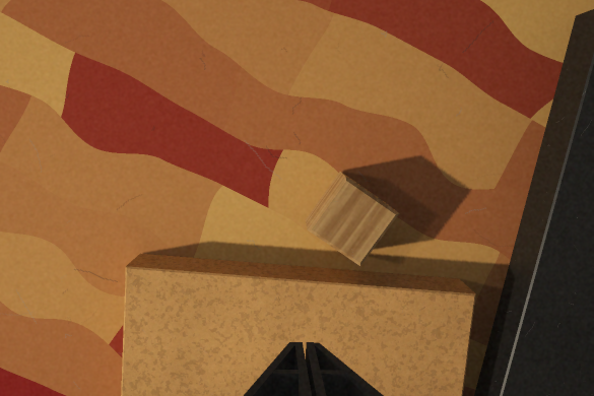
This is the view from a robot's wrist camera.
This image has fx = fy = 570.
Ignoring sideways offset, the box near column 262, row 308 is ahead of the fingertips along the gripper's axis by 10.6 centimeters.
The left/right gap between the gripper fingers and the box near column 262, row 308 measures 1.2 centimeters left.
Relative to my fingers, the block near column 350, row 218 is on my right.
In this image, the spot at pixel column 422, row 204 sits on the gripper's right.
